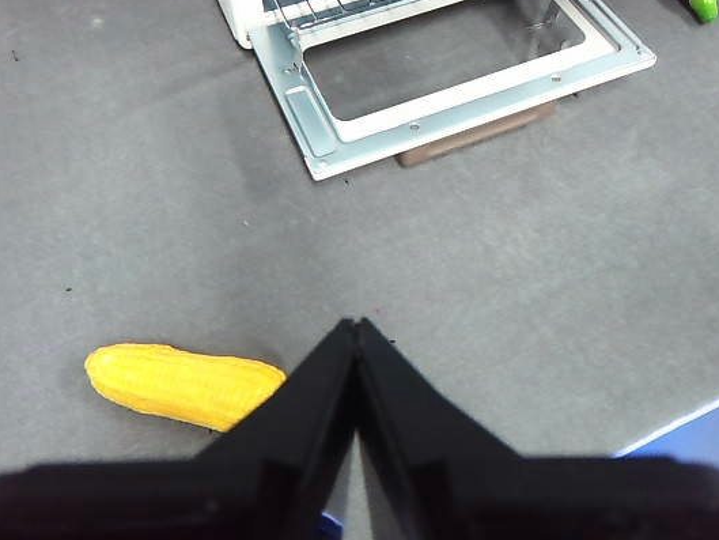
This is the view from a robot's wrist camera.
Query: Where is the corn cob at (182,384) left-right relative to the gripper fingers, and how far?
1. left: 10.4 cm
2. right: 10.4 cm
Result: 1
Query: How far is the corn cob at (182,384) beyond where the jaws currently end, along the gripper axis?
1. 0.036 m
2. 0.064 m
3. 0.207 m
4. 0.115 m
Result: 3
